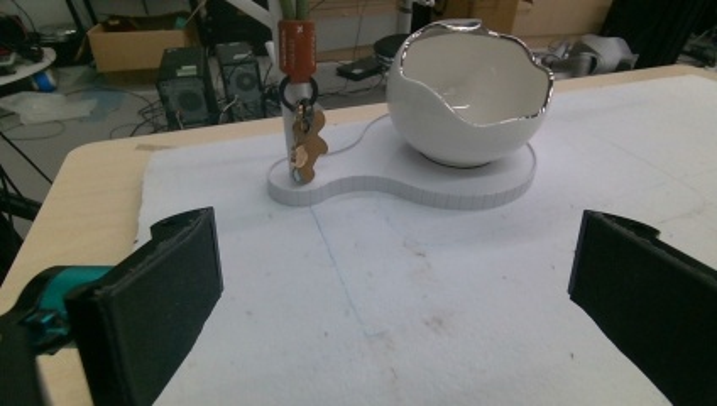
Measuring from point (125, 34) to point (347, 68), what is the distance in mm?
1308

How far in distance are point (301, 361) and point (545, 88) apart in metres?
0.277

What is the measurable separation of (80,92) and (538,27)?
3.039 metres

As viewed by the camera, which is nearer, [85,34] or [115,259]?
[115,259]

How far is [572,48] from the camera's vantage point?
2380 mm

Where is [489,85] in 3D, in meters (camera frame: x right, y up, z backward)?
(0.127, 0.111, -0.348)

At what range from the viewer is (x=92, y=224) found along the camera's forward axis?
30.3 cm

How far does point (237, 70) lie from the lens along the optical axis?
1564mm

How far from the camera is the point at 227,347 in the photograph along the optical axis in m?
0.200

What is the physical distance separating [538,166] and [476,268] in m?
0.163

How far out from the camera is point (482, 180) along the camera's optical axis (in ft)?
1.018

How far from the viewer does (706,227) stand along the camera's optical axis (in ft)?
0.946

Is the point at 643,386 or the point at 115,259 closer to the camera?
the point at 643,386

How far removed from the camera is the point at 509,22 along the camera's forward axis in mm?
2517

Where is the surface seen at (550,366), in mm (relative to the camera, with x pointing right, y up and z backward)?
(104, -88, -195)

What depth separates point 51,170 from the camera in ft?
4.976

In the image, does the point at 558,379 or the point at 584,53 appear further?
the point at 584,53

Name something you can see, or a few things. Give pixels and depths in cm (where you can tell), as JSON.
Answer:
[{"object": "slim upright post", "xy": [296, 43], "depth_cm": 22.8}, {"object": "key ring", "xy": [305, 141]}, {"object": "flat white stand", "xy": [406, 181], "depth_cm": 30.6}]
